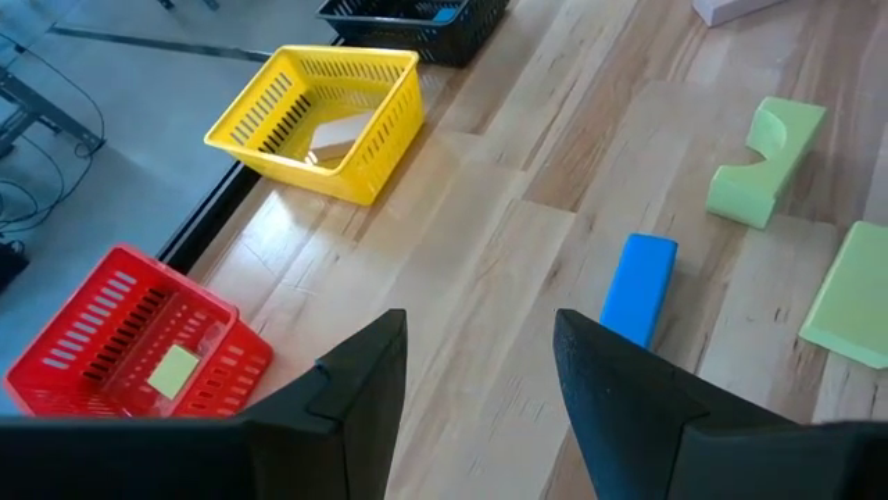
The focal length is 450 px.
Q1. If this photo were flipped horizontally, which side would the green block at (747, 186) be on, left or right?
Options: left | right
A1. left

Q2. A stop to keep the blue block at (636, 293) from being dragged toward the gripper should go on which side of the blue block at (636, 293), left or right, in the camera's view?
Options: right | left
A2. left

